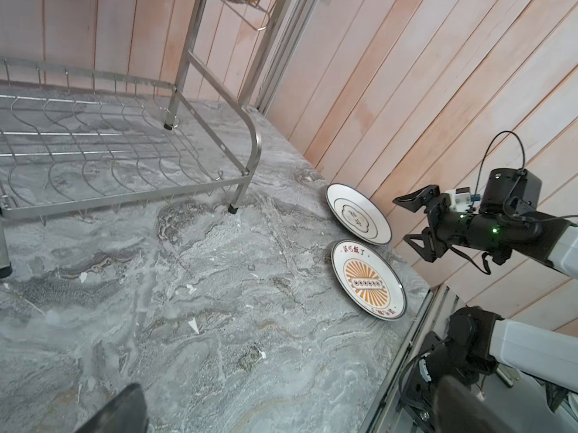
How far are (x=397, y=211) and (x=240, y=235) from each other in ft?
1.61

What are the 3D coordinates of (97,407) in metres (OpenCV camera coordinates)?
(-0.171, 0.160, 0.256)

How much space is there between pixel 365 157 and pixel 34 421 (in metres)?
0.79

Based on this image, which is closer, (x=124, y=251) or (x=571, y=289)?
(x=124, y=251)

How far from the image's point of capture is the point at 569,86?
0.57 meters

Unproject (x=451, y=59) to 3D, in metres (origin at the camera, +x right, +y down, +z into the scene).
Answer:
(0.366, -0.328, 0.672)

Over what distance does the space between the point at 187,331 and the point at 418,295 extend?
1.688ft

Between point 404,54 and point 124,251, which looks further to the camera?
point 404,54

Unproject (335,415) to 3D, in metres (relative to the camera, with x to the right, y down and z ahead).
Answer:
(0.059, 0.236, 0.362)

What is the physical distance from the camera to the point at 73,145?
1.485ft

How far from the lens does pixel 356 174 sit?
851mm

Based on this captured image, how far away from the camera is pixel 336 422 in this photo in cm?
35.6

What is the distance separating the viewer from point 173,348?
322mm

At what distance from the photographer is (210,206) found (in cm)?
50.9

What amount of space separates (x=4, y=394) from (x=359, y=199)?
0.73 metres

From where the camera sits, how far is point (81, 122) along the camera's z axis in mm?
496

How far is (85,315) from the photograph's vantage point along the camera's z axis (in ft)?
0.99

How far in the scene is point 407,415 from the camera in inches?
16.42

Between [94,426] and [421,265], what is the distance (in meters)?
0.82

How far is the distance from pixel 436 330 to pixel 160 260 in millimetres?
543

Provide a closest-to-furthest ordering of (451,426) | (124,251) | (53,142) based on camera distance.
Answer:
(451,426) → (124,251) → (53,142)

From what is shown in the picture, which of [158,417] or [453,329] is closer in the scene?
[158,417]

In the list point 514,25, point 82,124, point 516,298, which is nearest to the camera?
point 82,124
